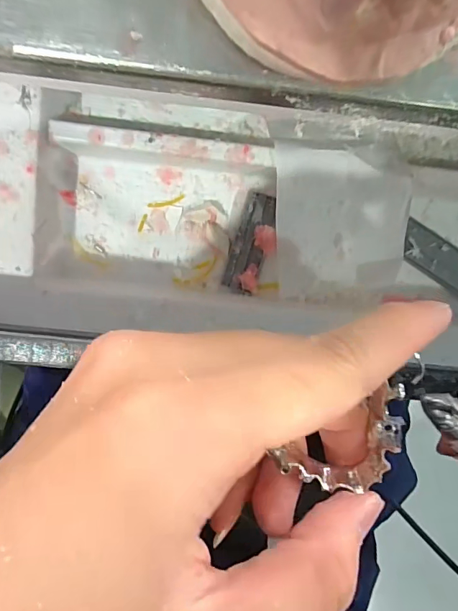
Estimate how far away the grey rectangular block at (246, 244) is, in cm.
25.9
